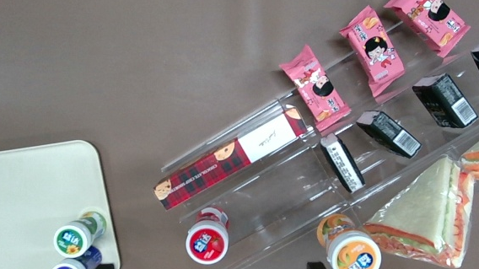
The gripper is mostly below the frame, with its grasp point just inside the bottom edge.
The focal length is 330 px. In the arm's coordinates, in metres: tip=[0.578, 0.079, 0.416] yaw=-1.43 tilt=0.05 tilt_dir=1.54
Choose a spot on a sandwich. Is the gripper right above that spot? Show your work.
Sandwich: pixel (422, 224)
Where the gripper would land: (239, 164)
Error right in the image ≈ 0.203 m
Error up in the image ≈ -0.052 m
Image right, in the arm's axes = (cos(yaw), sin(yaw)) = (cos(-1.43), sin(-1.43)) = (0.140, -0.990)
Image up, in the arm's axes = (-sin(yaw), cos(yaw)) = (0.990, 0.140)
Move = error right × image right + error up × image up = 0.203 × (0.140, -0.990) + (-0.052) × (0.990, 0.140) = (-0.023, -0.208) m
Goal = tip + move = (0.578, 0.079) + (-0.023, -0.208) = (0.555, -0.129) m
Distance to move = √((-0.023)² + (-0.208)²) = 0.209 m
Lined up (within 0.02 m)? 0.209 ≥ 0.02, so no
